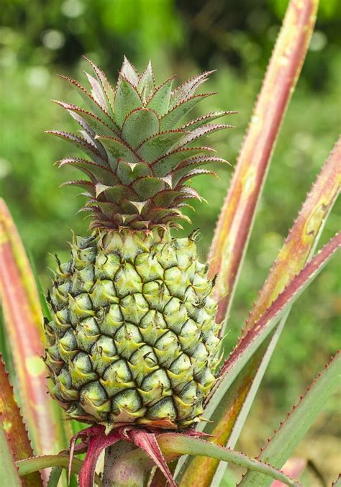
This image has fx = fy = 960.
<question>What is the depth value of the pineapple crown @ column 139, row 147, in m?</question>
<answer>about 0.712 metres</answer>
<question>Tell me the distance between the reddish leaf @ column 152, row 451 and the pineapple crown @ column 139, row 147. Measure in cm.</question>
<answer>about 22.1 centimetres</answer>
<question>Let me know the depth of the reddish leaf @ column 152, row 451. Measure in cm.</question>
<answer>about 68.7 centimetres</answer>
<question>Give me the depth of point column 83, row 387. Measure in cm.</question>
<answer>about 70.6 centimetres</answer>
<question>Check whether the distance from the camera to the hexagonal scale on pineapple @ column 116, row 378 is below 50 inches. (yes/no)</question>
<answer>yes</answer>
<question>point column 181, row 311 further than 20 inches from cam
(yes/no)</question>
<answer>yes</answer>
